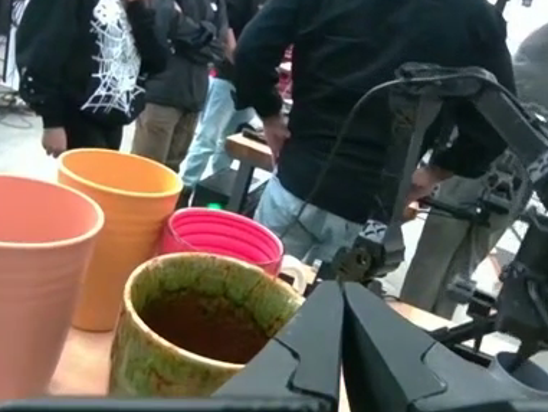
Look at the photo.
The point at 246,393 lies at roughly 5.7 cm from the camera.
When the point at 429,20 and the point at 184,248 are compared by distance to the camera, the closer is the point at 184,248.
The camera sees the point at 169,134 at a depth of 230.8 cm.
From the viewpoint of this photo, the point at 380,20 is 89.0 cm away.
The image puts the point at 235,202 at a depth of 211.4 cm.
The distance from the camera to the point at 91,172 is 36.2 cm.
